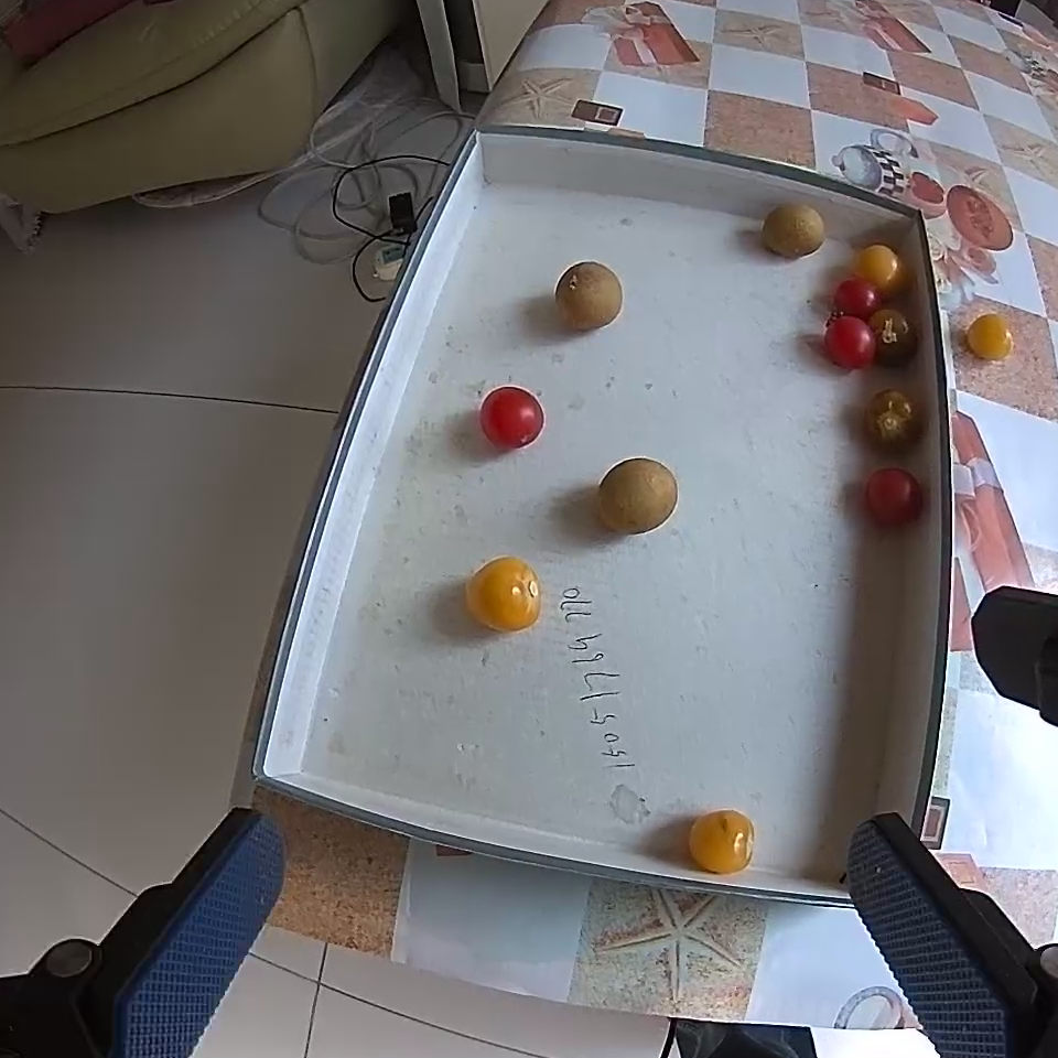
Operator: How far is the yellow tomato at pixel (503, 595) from where the picture was taken?
Robot: 21.5 cm
Operator: Need depth of the white tray from the camera.
Robot: 22.8 cm
Operator: Any idea how wide the yellow tomato at pixel (503, 595) is?
Robot: 2.4 cm
Operator: I want to know how far the white tray at pixel (760, 649) is from the red tomato at pixel (509, 411).
Robot: 12.0 cm
